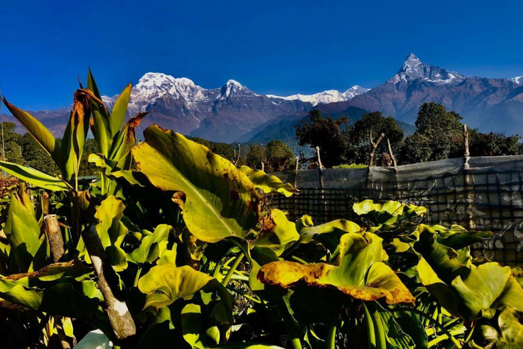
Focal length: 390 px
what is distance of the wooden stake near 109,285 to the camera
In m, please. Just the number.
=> 1.24
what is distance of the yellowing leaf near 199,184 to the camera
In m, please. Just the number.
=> 1.23
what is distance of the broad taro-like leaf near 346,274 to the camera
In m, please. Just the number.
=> 1.21
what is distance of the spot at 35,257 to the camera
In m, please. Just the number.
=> 1.31
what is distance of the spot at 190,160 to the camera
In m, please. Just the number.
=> 1.23
